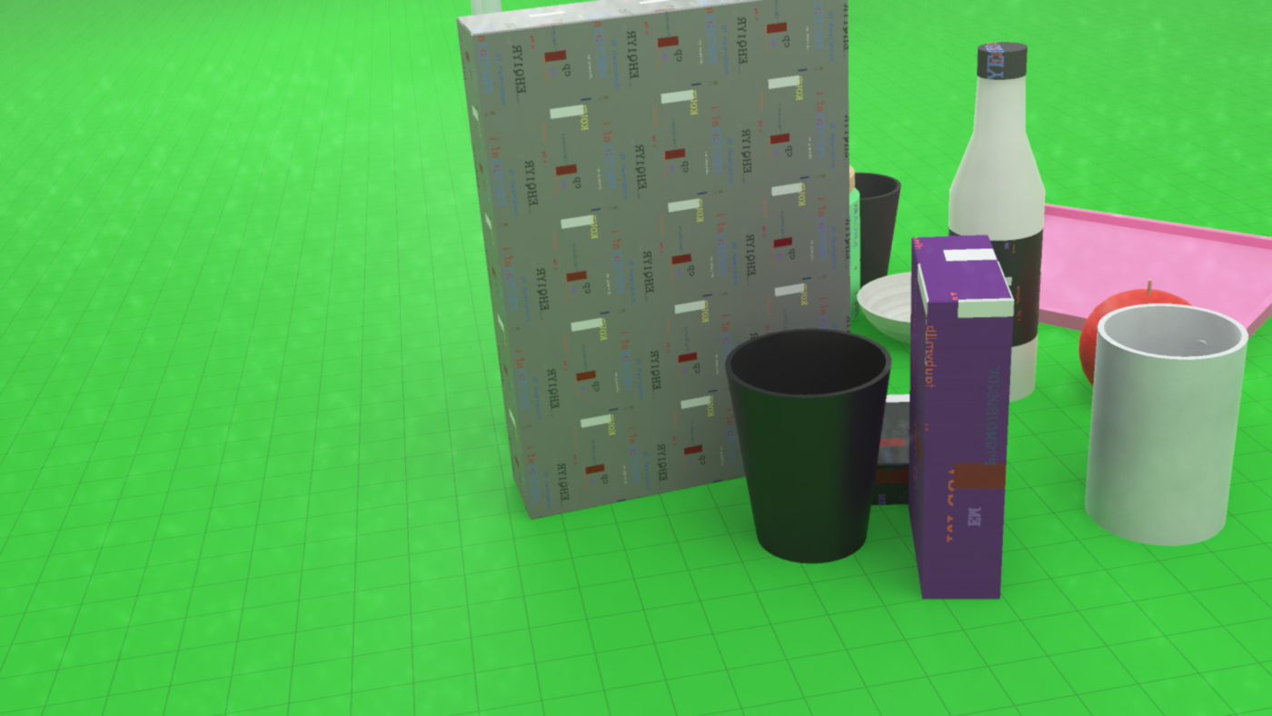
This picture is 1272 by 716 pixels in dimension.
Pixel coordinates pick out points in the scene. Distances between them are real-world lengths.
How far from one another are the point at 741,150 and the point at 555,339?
0.149 meters

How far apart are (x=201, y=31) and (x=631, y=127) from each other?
6.550 feet

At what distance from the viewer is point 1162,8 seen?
205.9 cm

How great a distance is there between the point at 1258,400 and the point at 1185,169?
518mm

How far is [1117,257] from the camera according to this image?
1124 millimetres

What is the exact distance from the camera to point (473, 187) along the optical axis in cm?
145.4

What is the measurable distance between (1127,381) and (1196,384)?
3.3 centimetres

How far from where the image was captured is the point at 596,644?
693mm

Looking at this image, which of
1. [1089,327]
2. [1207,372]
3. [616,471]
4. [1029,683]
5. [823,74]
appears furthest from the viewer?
[1089,327]

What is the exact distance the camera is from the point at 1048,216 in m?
1.229

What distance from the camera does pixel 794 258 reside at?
79.1 cm

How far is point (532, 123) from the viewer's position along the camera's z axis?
0.719 m

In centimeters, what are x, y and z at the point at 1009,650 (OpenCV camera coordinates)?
(18.3, 14.3, 66.5)

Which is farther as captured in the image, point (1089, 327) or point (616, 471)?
point (1089, 327)

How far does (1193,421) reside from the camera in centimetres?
70.6

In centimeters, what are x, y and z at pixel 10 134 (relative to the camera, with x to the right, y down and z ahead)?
(-85.1, -30.5, 184.6)

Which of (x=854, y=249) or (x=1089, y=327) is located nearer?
(x=1089, y=327)

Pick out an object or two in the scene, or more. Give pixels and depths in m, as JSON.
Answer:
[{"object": "cup", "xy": [809, 437], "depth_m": 0.703}, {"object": "box", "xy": [958, 414], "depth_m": 0.662}]
